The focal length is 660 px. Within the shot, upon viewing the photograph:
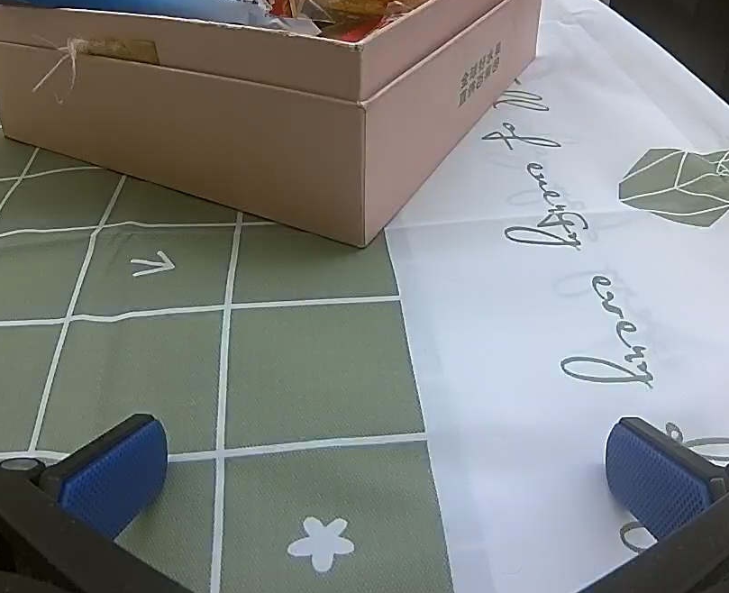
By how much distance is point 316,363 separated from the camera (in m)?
0.17

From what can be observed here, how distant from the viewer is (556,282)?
0.20 metres

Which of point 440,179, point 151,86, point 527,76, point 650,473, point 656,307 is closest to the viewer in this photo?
point 650,473

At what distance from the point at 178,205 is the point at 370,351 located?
98 mm

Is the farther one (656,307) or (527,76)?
(527,76)

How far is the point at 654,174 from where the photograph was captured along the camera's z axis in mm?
240

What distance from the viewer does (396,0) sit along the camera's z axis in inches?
10.22

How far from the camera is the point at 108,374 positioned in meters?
0.17

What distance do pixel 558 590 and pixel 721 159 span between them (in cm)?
19.3

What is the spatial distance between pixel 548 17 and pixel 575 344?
270 millimetres

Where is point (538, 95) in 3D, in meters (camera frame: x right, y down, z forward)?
(0.081, -0.094, 0.297)

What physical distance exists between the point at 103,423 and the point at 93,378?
0.02 metres

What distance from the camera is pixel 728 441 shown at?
0.15m

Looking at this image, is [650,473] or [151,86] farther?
[151,86]

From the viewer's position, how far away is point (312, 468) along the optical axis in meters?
0.15

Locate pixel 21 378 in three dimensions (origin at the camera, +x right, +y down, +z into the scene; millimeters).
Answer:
(-95, 24, 169)

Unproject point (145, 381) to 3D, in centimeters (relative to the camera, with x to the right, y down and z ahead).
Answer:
(-5.7, 2.3, 16.9)

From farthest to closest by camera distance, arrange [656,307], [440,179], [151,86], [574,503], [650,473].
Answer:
1. [440,179]
2. [151,86]
3. [656,307]
4. [574,503]
5. [650,473]

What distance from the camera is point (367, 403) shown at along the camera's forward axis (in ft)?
0.54

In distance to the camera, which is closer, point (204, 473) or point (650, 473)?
point (650, 473)

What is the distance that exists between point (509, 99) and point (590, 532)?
0.703 ft

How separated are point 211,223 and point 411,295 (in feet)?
0.24

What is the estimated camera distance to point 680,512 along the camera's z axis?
9.5 centimetres
